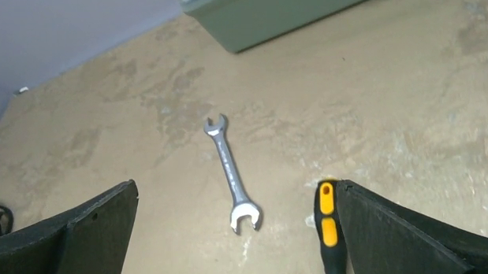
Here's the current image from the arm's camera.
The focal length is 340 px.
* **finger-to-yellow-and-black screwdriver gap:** 173 mm
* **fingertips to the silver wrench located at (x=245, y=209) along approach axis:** 101 mm
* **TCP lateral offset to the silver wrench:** 7 mm to the right
